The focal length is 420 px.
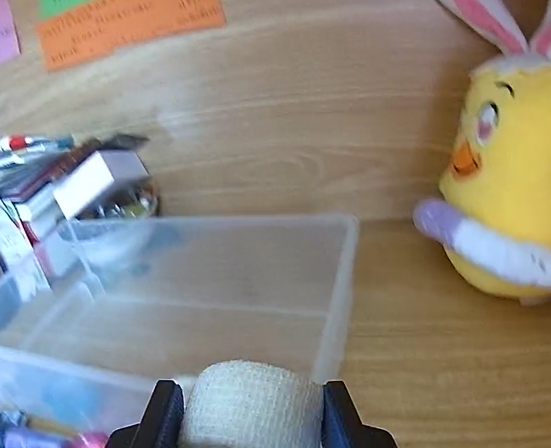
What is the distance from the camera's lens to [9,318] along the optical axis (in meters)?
0.278

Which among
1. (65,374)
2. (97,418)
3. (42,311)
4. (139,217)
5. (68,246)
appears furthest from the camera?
(139,217)

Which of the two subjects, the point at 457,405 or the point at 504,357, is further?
the point at 504,357

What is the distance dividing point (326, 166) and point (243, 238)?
140 mm

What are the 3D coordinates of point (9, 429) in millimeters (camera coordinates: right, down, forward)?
(-170, 125, 208)

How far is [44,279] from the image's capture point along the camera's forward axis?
319mm

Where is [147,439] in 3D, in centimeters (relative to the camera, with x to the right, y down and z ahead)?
(-2.9, 4.8, 8.3)

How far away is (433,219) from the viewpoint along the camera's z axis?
0.894ft

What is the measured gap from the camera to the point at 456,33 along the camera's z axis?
32.4 cm

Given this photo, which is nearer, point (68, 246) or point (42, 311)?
point (42, 311)

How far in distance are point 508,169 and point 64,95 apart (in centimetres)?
43.0

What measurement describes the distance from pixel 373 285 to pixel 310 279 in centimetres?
5.8

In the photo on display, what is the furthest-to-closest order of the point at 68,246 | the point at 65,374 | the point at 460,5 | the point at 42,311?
the point at 68,246
the point at 42,311
the point at 460,5
the point at 65,374

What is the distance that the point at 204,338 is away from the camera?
303 mm

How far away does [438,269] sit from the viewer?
1.114ft

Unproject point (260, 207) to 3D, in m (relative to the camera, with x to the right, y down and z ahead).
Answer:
(-0.015, -0.017, 0.439)

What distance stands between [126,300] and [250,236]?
0.140m

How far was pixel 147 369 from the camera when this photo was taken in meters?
0.281

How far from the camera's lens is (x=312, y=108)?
1.266 feet

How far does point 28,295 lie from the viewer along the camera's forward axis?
0.300 meters

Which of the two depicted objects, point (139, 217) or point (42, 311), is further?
point (139, 217)

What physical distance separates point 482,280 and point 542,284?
0.062 meters

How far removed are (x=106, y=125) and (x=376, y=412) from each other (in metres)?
0.383
